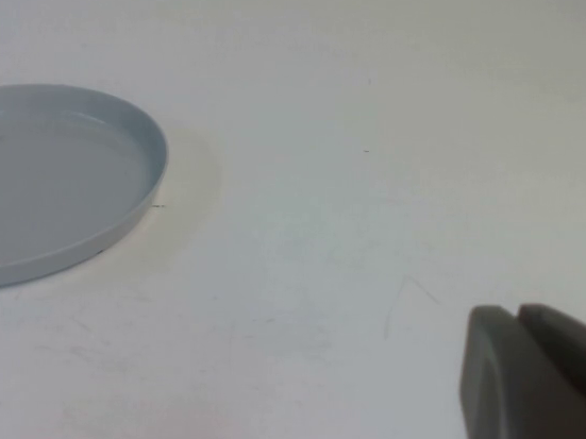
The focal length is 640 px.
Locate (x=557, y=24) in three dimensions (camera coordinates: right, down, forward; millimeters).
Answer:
(242, -178, 609)

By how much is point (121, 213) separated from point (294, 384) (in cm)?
14.6

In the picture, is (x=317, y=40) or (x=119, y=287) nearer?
(x=119, y=287)

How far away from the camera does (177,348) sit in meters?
0.287

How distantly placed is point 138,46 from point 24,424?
0.357m

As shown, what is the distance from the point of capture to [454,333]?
0.303 metres

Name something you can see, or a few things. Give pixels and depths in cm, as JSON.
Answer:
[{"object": "grey-blue plate", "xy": [32, 180], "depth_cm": 37.6}]

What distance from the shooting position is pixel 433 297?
321 mm

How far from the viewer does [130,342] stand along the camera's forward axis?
0.287 metres

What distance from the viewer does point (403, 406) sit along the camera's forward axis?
0.270 m

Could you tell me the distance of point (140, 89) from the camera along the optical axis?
472 millimetres

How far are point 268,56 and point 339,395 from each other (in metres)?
0.331

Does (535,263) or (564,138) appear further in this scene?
(564,138)

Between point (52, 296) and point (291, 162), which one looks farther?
point (291, 162)

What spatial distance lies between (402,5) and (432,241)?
35.1 centimetres

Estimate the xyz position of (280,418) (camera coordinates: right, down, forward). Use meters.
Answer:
(-0.005, 0.081, 0.262)

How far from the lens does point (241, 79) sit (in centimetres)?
49.4

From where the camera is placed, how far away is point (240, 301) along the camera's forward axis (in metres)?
0.311
